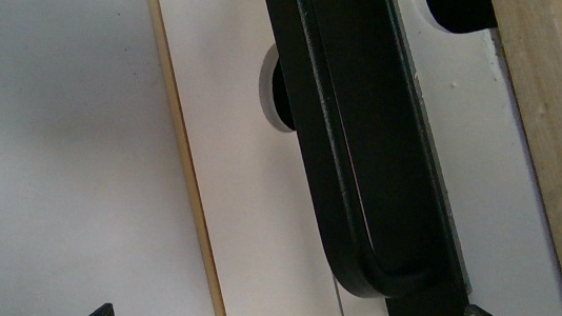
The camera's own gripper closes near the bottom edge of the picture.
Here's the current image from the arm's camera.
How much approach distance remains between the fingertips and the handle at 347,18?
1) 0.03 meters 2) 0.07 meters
2
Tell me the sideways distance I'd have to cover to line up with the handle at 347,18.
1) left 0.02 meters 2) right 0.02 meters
2
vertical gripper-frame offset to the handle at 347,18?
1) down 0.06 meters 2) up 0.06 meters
2
